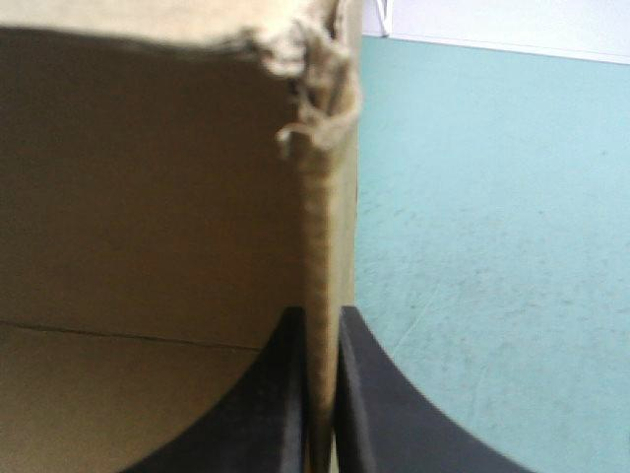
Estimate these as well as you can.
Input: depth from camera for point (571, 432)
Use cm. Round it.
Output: About 23 centimeters.
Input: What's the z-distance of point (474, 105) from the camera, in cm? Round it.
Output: 42 centimeters.
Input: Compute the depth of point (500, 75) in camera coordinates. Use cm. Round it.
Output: It's roughly 45 centimeters from the lens.
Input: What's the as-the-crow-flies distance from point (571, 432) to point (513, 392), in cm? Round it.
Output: My estimate is 3 centimeters.
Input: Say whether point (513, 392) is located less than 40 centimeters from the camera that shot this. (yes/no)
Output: Yes
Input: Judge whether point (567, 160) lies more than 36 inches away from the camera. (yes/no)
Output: No
